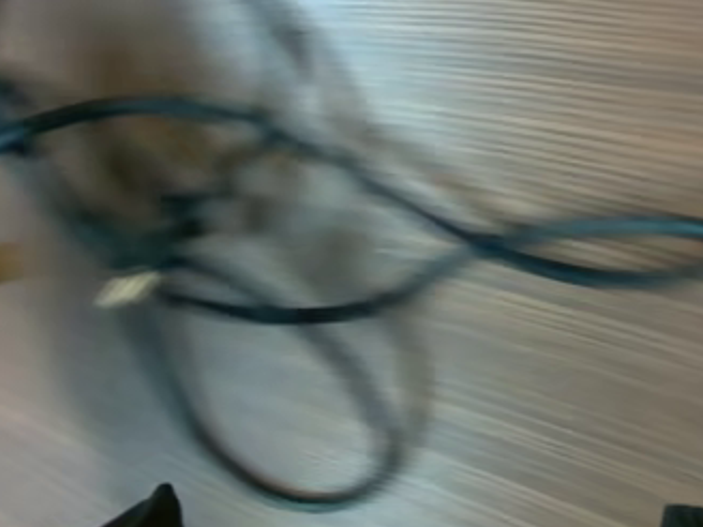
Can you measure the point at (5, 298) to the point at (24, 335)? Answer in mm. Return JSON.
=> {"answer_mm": 21}
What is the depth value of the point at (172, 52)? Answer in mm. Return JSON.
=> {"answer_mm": 282}
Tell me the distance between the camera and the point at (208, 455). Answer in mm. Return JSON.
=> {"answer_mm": 304}
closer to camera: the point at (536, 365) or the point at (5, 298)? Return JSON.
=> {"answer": "point at (536, 365)"}
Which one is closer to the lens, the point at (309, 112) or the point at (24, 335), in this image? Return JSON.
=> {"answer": "point at (309, 112)"}
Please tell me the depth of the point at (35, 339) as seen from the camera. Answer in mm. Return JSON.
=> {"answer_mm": 354}
